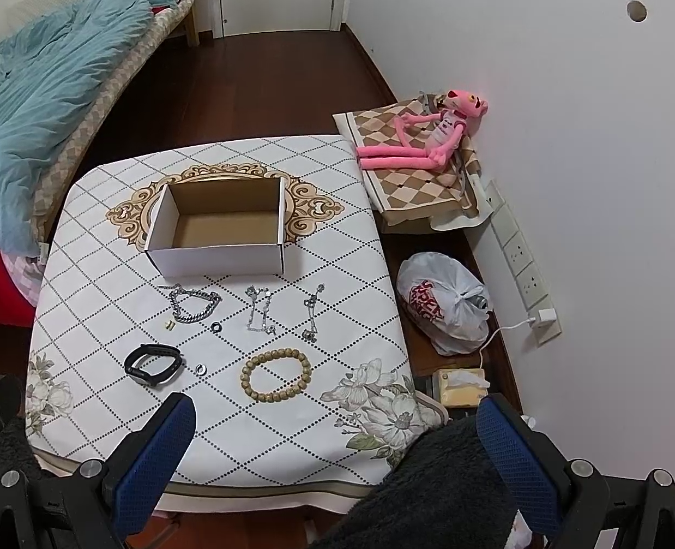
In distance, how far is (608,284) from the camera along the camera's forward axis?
1.566 feet

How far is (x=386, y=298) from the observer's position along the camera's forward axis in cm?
46.0

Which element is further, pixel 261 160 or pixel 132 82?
pixel 132 82

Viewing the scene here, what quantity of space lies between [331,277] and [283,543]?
0.655 m

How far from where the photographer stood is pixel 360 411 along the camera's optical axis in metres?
0.380

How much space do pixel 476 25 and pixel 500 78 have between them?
0.206m

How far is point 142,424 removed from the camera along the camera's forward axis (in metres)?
0.338

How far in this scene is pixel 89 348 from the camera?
375mm

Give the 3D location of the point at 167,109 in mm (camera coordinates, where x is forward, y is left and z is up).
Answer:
(1388, 846, 845)

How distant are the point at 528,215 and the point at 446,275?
0.269m

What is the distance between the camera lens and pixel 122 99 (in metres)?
1.448

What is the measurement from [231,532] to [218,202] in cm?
73.5

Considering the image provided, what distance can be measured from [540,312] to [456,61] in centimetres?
79.5

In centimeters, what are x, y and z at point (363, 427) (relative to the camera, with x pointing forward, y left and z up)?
(36.9, -3.1, -18.0)

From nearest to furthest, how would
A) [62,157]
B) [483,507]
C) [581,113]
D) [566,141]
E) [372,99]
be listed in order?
[483,507], [581,113], [566,141], [62,157], [372,99]

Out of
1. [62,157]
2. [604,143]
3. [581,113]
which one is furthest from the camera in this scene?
[62,157]

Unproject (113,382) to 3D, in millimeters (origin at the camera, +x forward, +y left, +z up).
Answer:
(358, 298, -138)

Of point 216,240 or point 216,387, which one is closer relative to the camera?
point 216,387

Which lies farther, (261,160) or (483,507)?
(261,160)

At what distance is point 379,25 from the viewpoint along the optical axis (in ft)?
4.634

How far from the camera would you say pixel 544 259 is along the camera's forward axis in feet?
2.180

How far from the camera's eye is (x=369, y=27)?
5.156 ft

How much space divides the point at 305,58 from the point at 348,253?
6.006 ft
